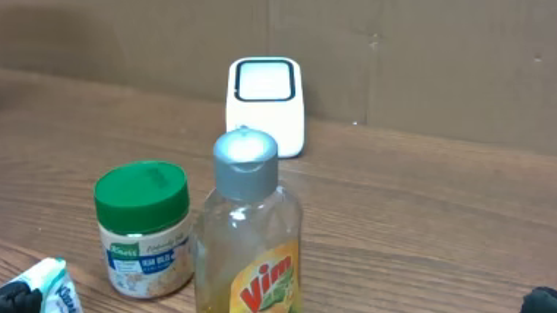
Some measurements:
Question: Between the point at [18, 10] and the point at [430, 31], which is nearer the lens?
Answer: point at [430, 31]

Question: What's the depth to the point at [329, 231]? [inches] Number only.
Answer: 17.1

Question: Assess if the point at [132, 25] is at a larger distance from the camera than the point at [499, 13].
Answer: Yes

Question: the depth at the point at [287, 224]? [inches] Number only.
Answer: 9.5

